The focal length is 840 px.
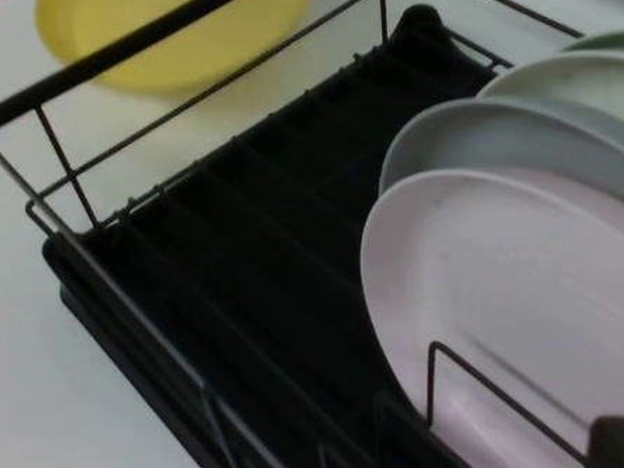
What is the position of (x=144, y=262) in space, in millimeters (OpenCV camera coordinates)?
(-89, 15, 448)

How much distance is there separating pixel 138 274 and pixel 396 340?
162 millimetres

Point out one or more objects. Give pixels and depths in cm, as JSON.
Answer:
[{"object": "rack", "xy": [273, 245], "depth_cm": 44.4}]

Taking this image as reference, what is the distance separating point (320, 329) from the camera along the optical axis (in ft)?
1.34

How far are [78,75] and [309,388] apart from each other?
18.8 centimetres

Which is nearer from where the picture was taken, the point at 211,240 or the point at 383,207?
the point at 383,207

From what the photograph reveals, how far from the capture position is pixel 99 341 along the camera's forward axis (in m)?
0.43

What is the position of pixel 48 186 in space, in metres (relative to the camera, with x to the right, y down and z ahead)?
(-0.155, -0.028, 0.500)

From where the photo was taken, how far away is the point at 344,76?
0.51 metres

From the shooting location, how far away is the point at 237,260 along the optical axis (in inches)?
17.39

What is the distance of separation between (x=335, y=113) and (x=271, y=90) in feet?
0.18

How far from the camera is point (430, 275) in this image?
327mm

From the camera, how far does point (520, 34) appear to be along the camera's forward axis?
0.53 m

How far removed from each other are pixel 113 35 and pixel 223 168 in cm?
14.5

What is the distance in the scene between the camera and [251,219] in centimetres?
45.7

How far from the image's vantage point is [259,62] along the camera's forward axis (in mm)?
531

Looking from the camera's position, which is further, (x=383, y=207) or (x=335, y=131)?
(x=335, y=131)

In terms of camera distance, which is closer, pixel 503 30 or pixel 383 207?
pixel 383 207
